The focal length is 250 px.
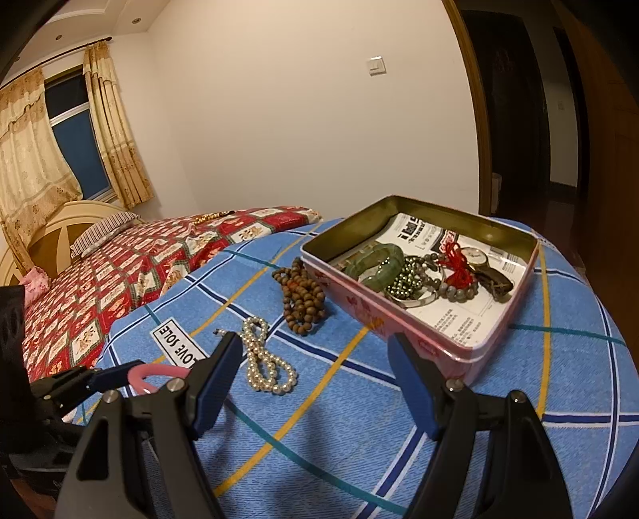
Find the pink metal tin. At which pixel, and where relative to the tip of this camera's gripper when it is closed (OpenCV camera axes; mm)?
(399, 311), offset (54, -12, 16)

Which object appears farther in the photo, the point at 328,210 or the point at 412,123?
the point at 328,210

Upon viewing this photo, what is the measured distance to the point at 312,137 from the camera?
1235 mm

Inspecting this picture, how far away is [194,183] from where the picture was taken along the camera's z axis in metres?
1.980

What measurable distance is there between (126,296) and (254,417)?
37.2 cm

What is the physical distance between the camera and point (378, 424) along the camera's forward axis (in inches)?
4.97

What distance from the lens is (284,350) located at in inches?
7.86

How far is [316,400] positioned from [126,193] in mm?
2205

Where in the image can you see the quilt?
[120, 272]

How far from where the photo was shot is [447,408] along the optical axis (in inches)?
2.48

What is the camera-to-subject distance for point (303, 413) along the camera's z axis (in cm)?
14.6

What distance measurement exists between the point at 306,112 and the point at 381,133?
43.4 cm

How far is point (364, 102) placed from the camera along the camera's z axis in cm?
97.7

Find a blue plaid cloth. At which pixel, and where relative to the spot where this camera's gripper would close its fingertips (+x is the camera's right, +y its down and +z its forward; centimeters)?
(399, 419), offset (5.3, 5.4, -0.5)

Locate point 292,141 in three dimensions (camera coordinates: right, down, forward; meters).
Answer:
(-0.114, -0.781, 1.302)

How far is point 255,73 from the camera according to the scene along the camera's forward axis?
1093 millimetres

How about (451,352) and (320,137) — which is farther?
(320,137)

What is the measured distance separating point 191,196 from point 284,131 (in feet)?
4.128

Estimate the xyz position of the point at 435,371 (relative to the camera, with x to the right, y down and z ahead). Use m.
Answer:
(0.047, 0.038, 0.080)

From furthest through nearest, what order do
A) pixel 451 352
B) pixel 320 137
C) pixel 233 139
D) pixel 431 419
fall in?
pixel 233 139 → pixel 320 137 → pixel 451 352 → pixel 431 419
